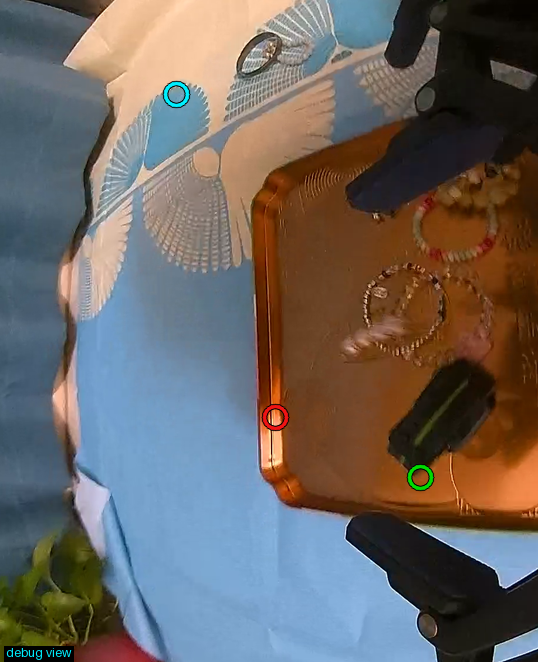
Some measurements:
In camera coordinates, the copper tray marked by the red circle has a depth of 25.6 cm.
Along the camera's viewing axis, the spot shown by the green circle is 19.0 cm out.
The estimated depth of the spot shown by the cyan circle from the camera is 39.2 cm.
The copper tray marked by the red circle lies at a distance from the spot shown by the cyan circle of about 41.9 cm.
